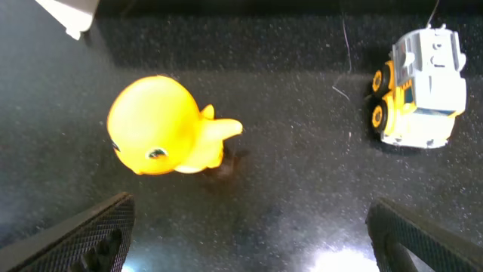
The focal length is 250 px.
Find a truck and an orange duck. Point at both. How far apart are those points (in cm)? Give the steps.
Truck: at (423, 90), depth: about 21.2 cm
Orange duck: at (167, 136), depth: about 15.6 cm
Offset across the image: about 21.2 cm
Depth offset = 21.2 - 15.6 = 5.6 cm
Straight-line distance = sqrt(offset across the image^2 + depth offset^2) = sqrt(21.2^2 + 5.6^2) = 21.9 cm
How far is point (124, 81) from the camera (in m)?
0.337
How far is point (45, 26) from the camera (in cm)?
39.1
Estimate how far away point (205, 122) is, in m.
0.206
